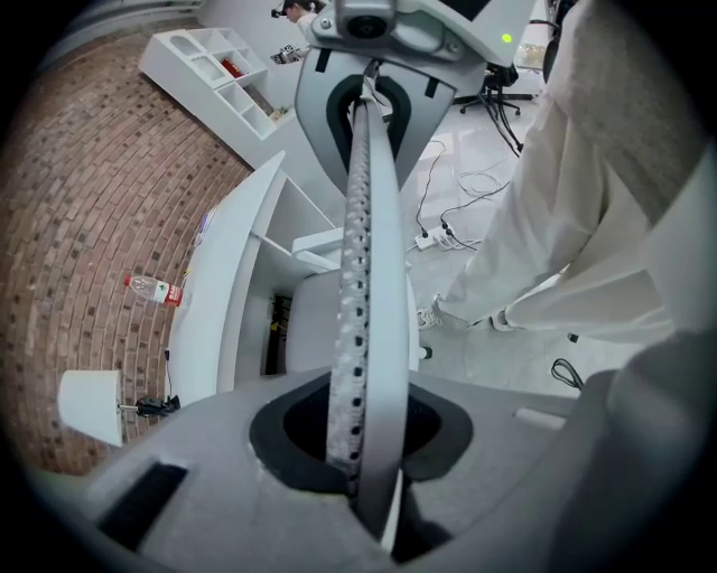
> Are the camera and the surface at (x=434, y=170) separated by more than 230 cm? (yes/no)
No.
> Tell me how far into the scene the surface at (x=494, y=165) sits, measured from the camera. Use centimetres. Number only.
88.0
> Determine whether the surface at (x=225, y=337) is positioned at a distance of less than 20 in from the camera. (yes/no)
Yes.
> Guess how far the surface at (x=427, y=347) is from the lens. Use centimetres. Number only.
73.4
